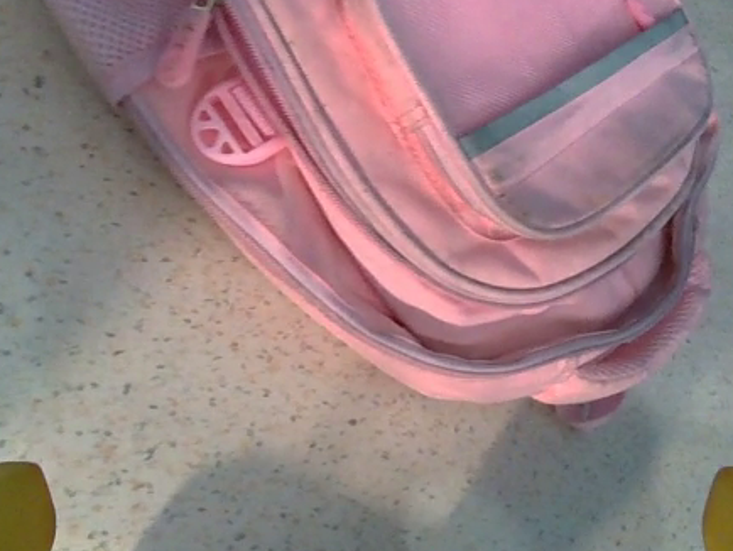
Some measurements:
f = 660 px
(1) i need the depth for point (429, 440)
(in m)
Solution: Its depth is about 0.33 m.
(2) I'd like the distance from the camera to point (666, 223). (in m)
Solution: 0.36 m or so.
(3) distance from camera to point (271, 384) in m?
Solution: Looks like 0.29 m.
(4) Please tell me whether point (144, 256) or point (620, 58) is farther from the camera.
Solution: My answer is point (620, 58).
